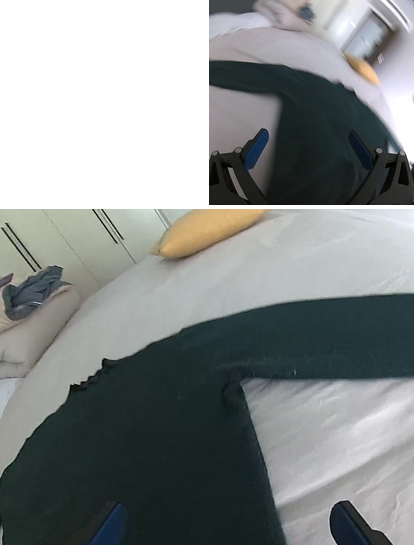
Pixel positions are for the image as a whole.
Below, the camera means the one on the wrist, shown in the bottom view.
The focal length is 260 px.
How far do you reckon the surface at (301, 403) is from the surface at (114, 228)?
Estimated: 2.389 meters.
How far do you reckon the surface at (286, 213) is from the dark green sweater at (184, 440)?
Estimated: 0.787 meters.
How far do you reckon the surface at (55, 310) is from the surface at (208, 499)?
Estimated: 1.423 meters.
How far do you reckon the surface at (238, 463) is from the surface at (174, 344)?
Estimated: 0.235 meters.
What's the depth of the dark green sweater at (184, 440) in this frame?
Depth: 0.245 meters.
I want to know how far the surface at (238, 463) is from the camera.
About 0.201 meters.
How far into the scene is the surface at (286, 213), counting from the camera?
About 0.694 meters from the camera.
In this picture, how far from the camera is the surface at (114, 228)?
Estimated at 1.957 meters.
